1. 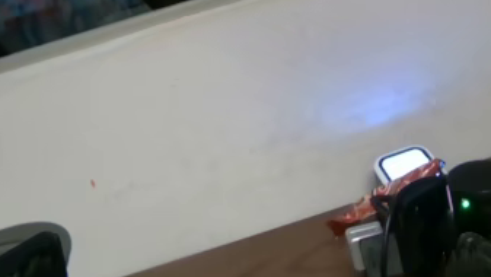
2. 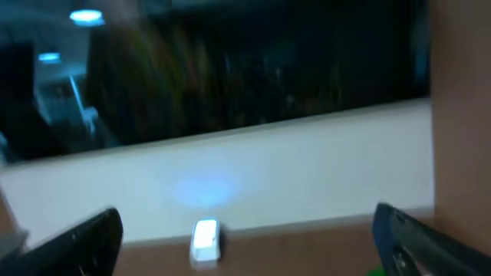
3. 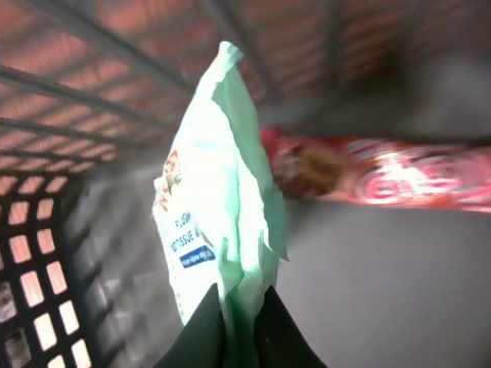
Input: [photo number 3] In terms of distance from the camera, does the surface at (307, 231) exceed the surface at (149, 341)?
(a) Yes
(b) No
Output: b
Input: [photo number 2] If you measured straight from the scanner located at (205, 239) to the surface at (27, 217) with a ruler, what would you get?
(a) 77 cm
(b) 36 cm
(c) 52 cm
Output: a
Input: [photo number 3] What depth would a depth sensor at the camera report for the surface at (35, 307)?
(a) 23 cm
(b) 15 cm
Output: a
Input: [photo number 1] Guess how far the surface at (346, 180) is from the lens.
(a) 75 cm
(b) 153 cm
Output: a
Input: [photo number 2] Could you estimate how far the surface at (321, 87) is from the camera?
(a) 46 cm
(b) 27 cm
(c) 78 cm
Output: c
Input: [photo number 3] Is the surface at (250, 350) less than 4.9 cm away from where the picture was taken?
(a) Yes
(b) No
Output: b
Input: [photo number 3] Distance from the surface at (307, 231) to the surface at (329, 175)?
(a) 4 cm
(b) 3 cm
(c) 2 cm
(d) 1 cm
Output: a
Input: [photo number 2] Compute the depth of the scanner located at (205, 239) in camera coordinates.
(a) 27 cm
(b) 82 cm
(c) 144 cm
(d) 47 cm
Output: b
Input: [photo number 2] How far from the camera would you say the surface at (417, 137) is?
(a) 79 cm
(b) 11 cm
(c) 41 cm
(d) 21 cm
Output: a
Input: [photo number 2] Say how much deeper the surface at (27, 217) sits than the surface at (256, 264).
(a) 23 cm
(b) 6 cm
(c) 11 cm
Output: a
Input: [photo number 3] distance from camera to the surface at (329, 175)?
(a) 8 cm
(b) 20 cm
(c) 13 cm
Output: b
